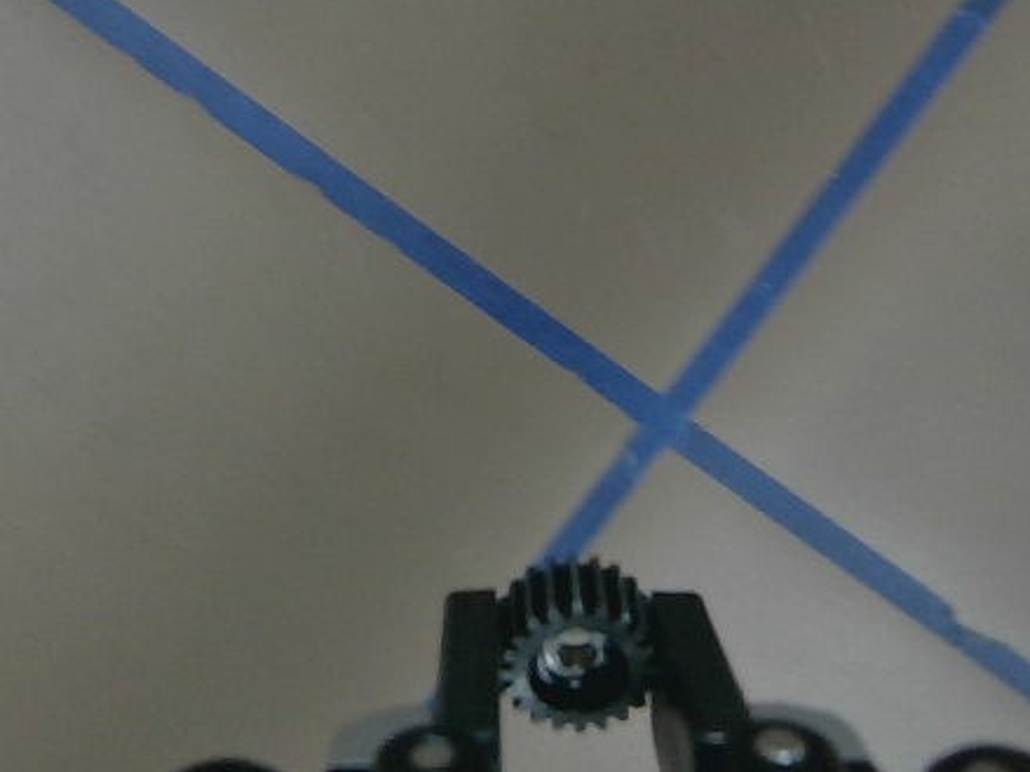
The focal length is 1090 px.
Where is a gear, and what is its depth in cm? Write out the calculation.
Position in the image: (573, 667)
Edges: (576, 564), (576, 728)
Apparent size = 728 - 564 = 164 px
Real size ≈ 2.0 cm
Depth = focal length · real size / apparent size = 1090 · 2.0 / 164 = 13.3 cm
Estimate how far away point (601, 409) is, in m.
0.304
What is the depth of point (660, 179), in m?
0.292
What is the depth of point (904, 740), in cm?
33.1
